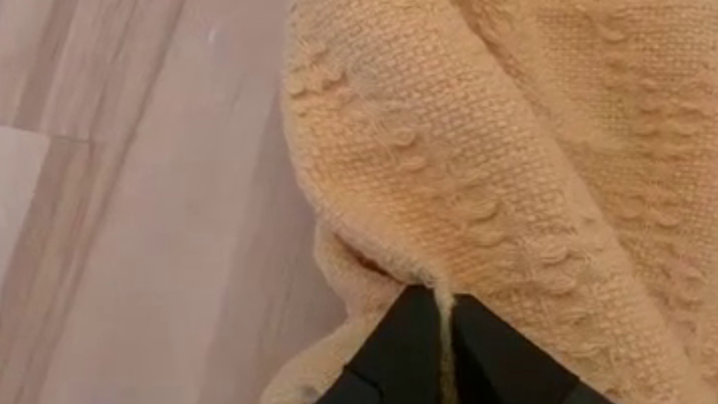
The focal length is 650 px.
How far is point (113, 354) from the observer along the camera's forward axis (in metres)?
0.17

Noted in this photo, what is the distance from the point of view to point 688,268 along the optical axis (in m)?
0.15

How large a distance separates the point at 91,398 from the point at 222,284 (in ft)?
0.14

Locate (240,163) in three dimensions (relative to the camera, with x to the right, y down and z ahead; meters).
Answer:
(-0.032, -0.010, 0.180)

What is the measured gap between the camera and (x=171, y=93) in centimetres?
18.7

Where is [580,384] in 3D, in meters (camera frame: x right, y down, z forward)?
(0.025, 0.020, 0.071)

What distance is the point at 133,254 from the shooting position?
176 millimetres

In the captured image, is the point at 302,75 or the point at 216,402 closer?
the point at 302,75

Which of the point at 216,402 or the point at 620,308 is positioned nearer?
the point at 620,308

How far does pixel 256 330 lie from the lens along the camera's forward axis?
0.17 m

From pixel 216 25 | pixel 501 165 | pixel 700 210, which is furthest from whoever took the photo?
pixel 216 25

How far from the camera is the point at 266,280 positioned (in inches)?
6.75

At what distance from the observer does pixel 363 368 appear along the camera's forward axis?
0.07 m

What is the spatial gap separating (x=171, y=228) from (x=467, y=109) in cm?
9.6

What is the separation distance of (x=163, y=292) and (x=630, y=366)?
0.12 m

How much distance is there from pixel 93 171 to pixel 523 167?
123 mm

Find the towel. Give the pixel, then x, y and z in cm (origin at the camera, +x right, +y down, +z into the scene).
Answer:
(680, 101), at (8.0, -2.5, 15.9)

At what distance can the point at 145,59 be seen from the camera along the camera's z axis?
0.623 feet
